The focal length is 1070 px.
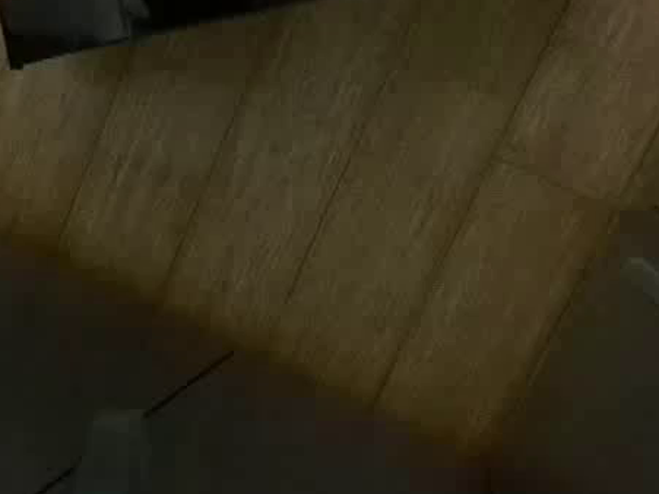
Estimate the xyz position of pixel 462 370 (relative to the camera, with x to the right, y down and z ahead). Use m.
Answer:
(0.139, 0.132, 1.149)

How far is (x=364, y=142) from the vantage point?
45.41 inches

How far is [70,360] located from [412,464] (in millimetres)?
342

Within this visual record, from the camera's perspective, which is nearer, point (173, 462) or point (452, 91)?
point (173, 462)

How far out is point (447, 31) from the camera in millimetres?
1135

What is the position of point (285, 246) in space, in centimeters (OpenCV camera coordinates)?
(-4.9, 0.0, 117.1)

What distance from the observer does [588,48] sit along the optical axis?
1.116 meters

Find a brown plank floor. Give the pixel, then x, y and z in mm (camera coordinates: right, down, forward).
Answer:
(368, 180), at (39, -69, 1155)

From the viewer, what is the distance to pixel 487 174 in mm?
1137

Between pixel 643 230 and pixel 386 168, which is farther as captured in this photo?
pixel 386 168

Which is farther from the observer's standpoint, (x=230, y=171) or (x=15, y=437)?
(x=230, y=171)

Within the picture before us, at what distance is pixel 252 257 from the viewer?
1.177 metres

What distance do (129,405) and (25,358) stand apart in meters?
0.090

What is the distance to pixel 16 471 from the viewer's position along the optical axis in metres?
0.611

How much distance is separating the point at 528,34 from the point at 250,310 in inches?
15.90

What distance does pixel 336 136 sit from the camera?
115.8 cm

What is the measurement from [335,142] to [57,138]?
31.6cm

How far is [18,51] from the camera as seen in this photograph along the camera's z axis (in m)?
1.125
